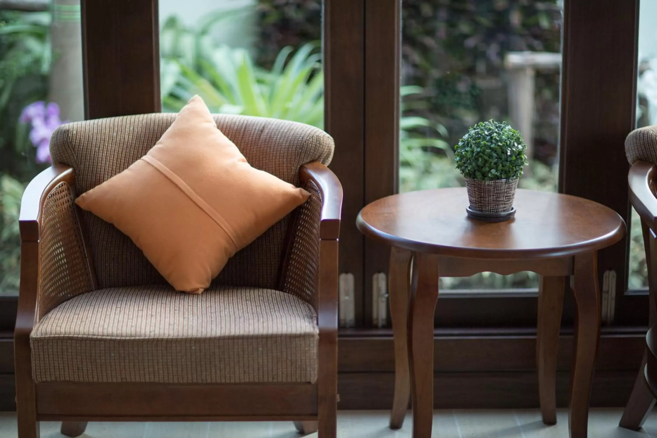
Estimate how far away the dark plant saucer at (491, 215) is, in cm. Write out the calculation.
Endpoints: (466, 211), (515, 213)
True size ≈ 11.4 cm
Size in pixels = sqrt((515 - 466)^2 + (213 - 211)^2) = 49 px
Focal length ≈ 1690 px
Distance from the camera = focal length * true size / size in pixels = 1690 * 11.4 / 49 = 393.2 cm
